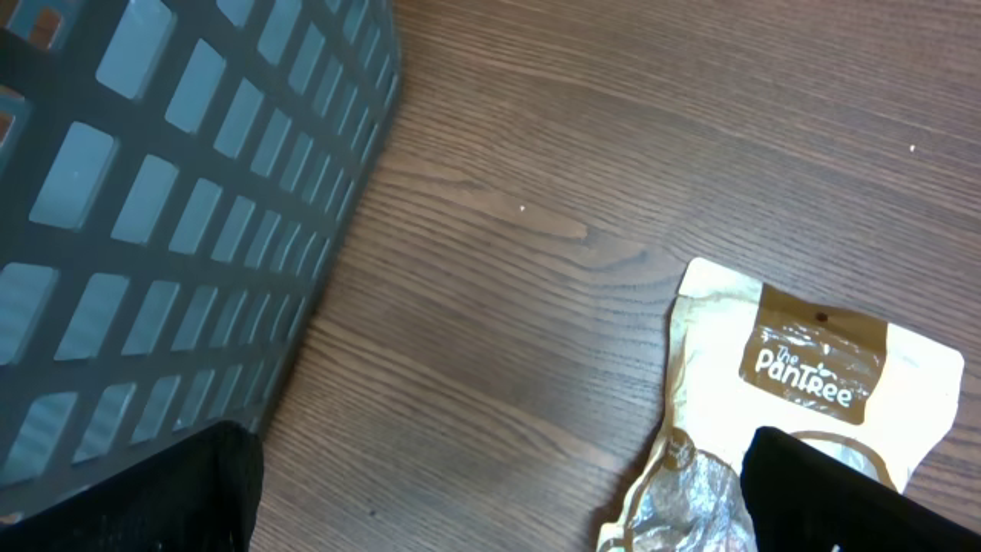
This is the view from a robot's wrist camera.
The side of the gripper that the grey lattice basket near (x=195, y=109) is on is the left.
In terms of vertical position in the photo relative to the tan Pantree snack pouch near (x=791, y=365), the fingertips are further down.
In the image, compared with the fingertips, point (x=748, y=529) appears lower.
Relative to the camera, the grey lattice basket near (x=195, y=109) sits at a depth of 150 millimetres.
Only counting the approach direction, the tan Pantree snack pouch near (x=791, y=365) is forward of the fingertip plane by 154 millimetres.
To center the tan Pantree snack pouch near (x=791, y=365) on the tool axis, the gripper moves 166 millimetres to the right and 92 millimetres down.
